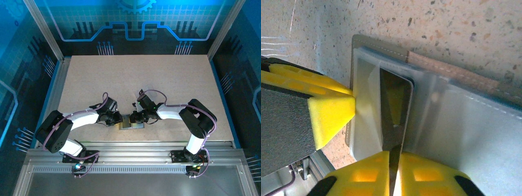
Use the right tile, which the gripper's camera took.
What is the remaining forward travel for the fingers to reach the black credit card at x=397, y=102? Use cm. I'd say 1.2 centimetres.
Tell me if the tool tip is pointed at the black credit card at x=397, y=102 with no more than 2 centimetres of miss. no
